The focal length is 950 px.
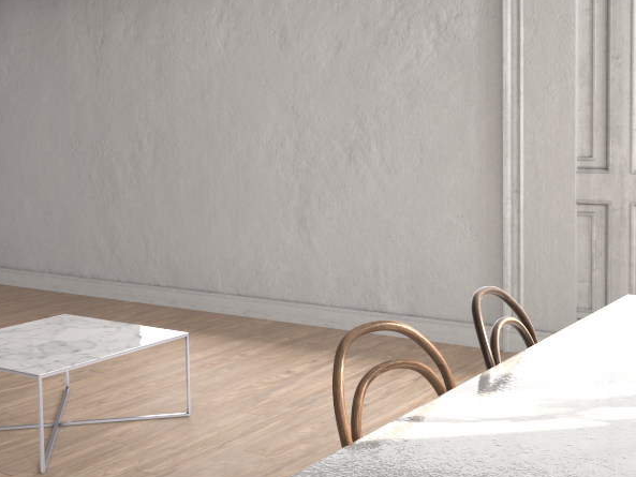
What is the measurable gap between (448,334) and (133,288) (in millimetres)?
2677

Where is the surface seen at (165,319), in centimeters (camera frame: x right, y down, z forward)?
(-105, 56, 665)

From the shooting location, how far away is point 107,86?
7280 millimetres

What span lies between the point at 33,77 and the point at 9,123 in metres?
0.50

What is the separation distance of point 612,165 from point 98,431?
9.81 ft

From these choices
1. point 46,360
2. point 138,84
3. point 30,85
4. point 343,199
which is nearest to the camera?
point 46,360

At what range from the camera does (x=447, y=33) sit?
5.59 m

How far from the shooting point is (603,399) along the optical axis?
2.01 meters

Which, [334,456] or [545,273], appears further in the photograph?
[545,273]

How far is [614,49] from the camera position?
5.06 metres

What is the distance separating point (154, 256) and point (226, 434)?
315cm

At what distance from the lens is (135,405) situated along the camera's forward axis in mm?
4686

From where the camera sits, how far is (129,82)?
714 cm

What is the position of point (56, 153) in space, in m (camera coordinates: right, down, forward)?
(-2.11, -0.69, 7.70)

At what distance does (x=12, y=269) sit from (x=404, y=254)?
3821 millimetres

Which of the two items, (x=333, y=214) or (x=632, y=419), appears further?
(x=333, y=214)

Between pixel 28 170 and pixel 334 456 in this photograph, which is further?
pixel 28 170

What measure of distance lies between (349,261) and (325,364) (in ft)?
3.30

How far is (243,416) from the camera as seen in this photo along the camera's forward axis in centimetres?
448

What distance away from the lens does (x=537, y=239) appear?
17.8ft

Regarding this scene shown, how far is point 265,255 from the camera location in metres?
6.58

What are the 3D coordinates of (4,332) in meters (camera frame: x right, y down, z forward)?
(-1.47, 0.44, 4.53)

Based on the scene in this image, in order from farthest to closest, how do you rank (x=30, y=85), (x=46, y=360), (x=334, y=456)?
(x=30, y=85) > (x=46, y=360) > (x=334, y=456)
